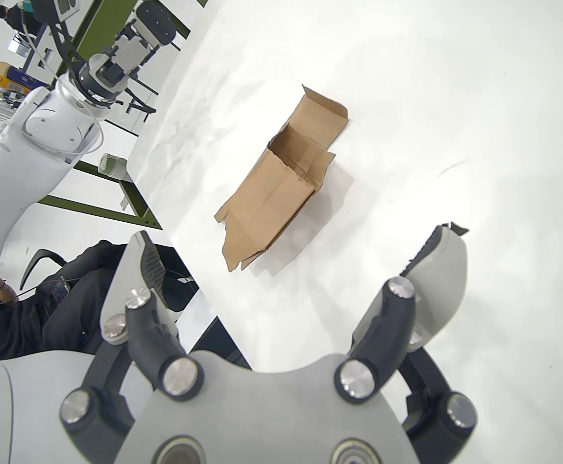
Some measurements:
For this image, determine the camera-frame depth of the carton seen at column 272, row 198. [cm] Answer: 24.7 centimetres
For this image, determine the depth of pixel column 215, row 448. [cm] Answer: 5.0 centimetres
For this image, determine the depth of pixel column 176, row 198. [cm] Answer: 44.7 centimetres
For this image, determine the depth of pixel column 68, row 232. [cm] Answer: 207.6 centimetres
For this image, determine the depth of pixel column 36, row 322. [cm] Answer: 73.5 centimetres
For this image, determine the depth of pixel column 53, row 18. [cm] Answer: 23.9 centimetres
